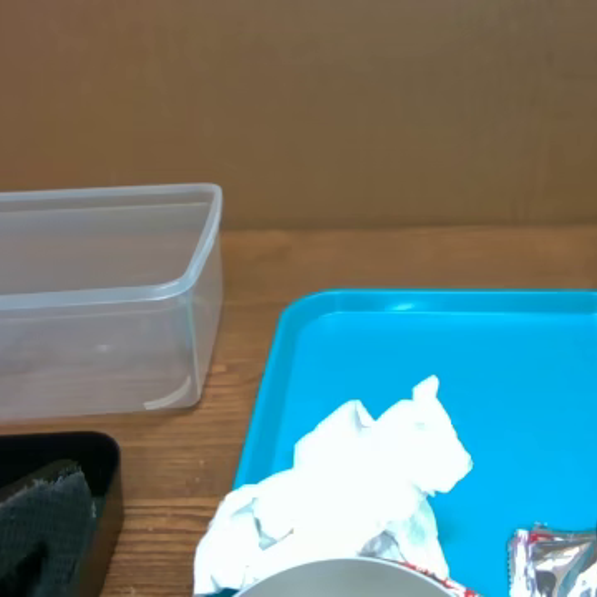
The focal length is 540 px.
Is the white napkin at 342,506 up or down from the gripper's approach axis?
down
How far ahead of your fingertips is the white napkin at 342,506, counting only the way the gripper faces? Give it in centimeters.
10.4 centimeters
